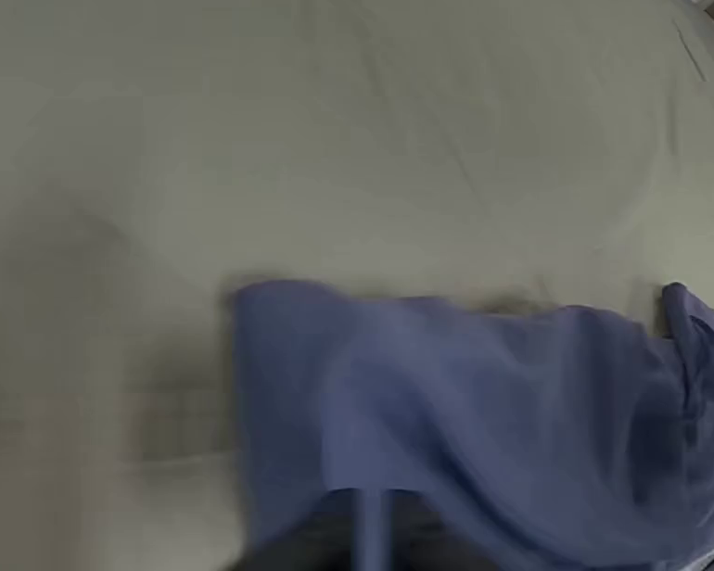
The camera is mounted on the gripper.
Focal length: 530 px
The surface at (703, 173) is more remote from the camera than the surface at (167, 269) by 29.2 cm.
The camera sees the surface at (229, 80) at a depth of 22.1 cm.
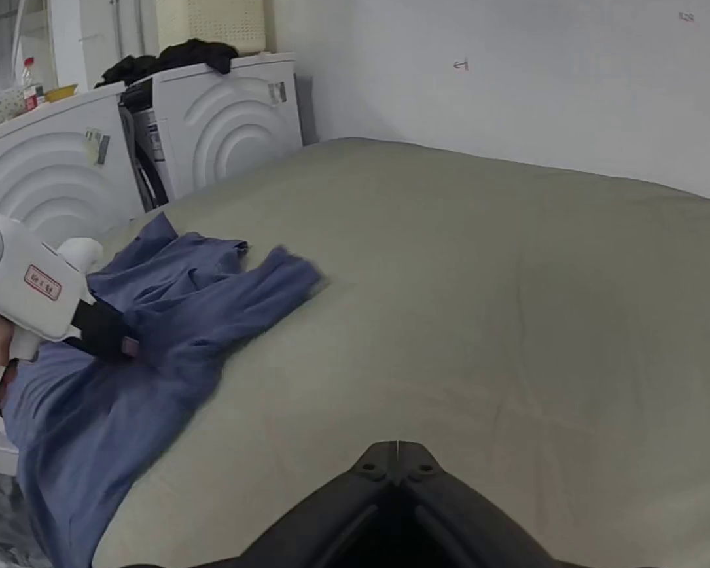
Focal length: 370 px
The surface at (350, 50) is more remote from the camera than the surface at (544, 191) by 49.5 cm.
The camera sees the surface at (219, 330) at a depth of 36.8 cm.
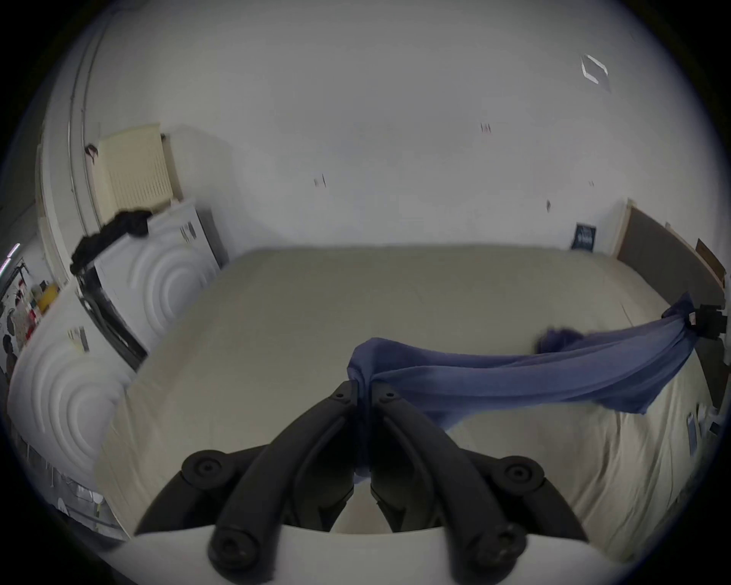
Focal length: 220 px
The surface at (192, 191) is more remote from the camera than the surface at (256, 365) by 40.5 cm.
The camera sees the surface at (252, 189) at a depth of 80.3 cm.
